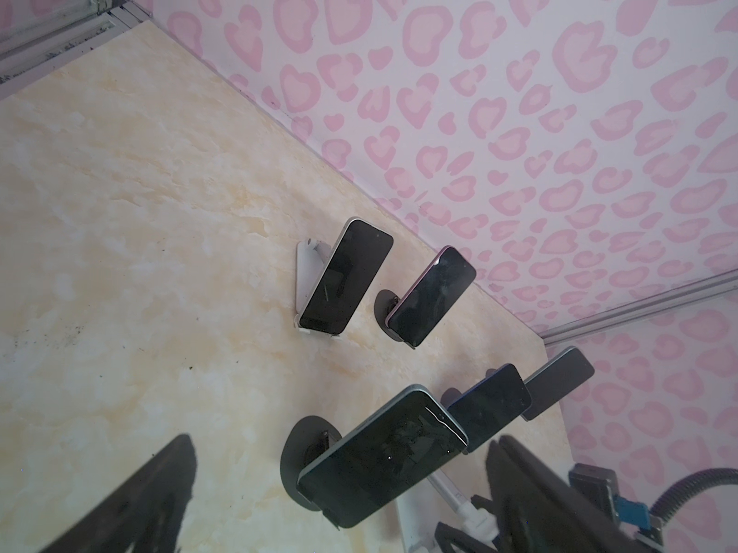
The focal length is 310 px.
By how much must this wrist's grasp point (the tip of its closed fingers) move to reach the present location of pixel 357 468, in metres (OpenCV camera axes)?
(-0.002, 0.107, 0.179)

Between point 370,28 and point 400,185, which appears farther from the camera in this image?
point 400,185

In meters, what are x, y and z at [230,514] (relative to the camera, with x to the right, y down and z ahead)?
(-0.125, 0.200, 0.268)

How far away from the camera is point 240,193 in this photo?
0.420 metres

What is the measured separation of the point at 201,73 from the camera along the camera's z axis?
46.3 cm

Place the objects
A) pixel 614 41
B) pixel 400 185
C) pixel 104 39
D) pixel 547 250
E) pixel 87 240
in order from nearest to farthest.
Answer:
1. pixel 87 240
2. pixel 104 39
3. pixel 614 41
4. pixel 400 185
5. pixel 547 250

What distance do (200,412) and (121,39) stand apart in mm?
468

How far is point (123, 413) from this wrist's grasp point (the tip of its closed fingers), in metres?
0.255

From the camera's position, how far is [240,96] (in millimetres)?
501

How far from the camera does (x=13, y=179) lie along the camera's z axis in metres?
0.253

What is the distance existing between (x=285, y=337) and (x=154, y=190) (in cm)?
22.2

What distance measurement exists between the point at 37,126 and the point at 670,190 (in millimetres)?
941

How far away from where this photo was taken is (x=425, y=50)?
48.3 cm

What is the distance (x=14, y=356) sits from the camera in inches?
8.33

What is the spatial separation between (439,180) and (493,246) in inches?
8.49

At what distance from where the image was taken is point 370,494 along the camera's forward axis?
0.914 feet

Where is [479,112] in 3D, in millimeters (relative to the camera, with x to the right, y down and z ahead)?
(184, -259, 543)

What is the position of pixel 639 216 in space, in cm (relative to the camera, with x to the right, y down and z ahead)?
(52.8, -11.0, 66.3)

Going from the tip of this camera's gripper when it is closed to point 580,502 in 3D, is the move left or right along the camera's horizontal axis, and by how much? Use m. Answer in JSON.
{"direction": "right", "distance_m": 0.054}

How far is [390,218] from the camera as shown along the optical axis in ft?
2.154

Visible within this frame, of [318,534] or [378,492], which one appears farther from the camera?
[318,534]

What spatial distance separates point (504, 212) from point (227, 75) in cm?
58.9

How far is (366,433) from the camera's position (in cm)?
26.5

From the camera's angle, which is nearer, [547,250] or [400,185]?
[400,185]

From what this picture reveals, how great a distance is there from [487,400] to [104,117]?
631 millimetres

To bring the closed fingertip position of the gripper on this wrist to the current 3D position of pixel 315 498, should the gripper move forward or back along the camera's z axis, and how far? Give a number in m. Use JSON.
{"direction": "forward", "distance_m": 0.187}

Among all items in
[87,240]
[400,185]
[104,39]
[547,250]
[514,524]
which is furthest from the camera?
[547,250]
